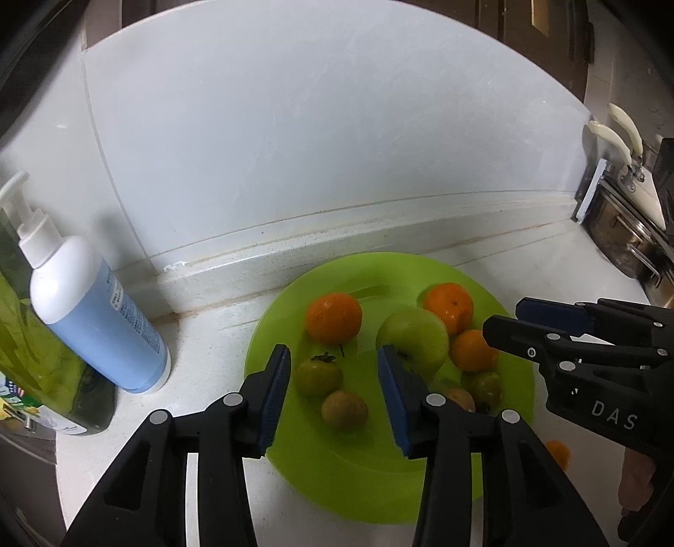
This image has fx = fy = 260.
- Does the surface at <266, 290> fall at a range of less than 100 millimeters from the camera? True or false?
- false
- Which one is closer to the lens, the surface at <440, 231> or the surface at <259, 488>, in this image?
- the surface at <259, 488>
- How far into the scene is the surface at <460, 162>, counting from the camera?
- 221 millimeters
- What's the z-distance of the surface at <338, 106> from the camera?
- 153 millimeters
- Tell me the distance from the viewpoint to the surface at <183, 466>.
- 60 millimeters
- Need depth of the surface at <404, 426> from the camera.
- 73 millimeters
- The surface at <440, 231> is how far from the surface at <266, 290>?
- 194 millimeters
